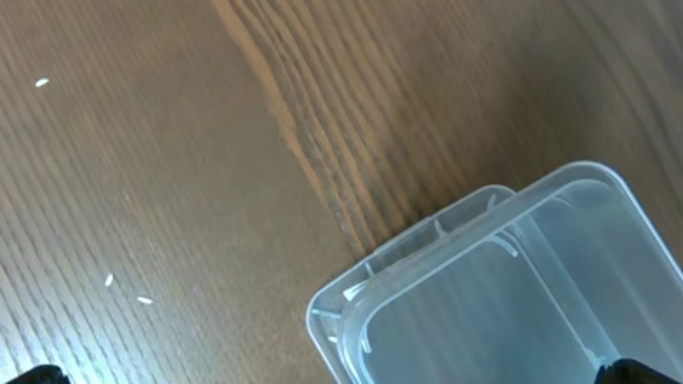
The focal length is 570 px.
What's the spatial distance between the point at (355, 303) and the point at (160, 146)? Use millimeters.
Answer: 138
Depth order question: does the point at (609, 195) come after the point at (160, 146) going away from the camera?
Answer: no
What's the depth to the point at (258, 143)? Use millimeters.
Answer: 320
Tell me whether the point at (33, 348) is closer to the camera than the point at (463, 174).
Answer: yes
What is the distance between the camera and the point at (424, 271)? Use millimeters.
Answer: 314
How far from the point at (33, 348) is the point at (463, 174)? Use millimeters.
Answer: 253
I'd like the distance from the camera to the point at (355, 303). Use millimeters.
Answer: 310
